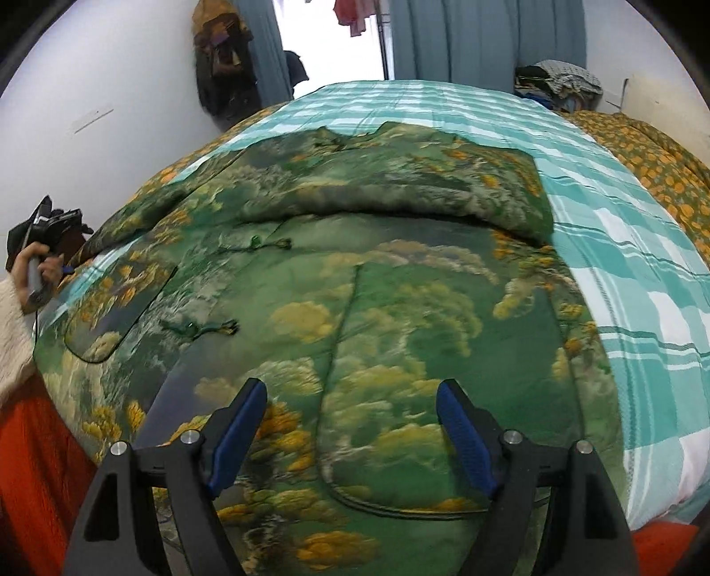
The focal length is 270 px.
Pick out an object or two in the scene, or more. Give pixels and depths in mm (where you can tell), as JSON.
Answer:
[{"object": "bed", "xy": [621, 266]}, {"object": "green landscape-print jacket", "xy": [355, 310], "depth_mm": 148}]

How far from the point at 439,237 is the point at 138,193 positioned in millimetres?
691

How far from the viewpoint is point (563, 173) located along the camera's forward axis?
34.5 cm

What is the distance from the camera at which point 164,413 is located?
117 mm

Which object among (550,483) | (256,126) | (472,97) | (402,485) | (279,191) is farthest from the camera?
(472,97)

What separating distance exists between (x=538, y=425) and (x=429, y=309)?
8.5 cm

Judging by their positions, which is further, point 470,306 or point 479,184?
point 479,184

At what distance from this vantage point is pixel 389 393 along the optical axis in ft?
0.376

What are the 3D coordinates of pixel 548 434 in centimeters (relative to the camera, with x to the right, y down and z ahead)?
(9.1, 5.9, 9.0)

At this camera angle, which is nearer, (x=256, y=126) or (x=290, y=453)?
(x=290, y=453)

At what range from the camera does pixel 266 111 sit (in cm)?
85.1

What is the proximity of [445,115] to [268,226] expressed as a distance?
64.6 cm

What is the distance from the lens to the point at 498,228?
212mm

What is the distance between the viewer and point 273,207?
253 mm

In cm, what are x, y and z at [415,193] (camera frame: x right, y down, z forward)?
(5.8, -10.0, 22.1)

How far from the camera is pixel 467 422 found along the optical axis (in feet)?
0.258

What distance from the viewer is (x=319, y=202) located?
0.797 feet

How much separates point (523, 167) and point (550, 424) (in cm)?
30.3
